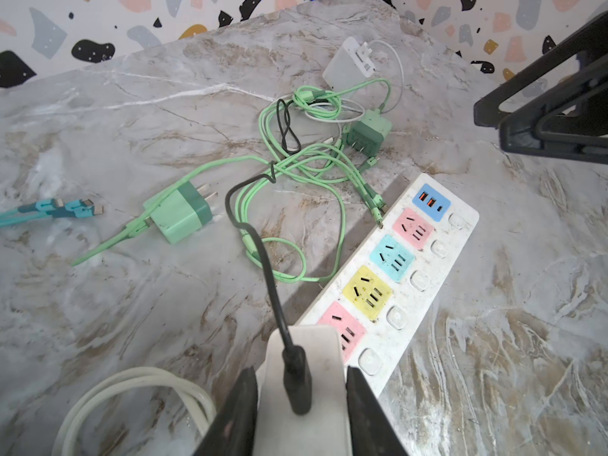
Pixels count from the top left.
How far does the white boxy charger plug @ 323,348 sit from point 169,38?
~18.9 inches

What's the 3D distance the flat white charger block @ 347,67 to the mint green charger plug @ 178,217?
~10.7 inches

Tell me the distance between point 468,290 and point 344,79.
~11.4 inches

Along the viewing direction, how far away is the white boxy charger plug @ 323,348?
~4.1 inches

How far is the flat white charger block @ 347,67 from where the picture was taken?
~13.2 inches

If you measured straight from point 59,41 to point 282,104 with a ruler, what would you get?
~10.9 inches

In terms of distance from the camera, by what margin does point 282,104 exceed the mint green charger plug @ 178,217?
~5.0 inches

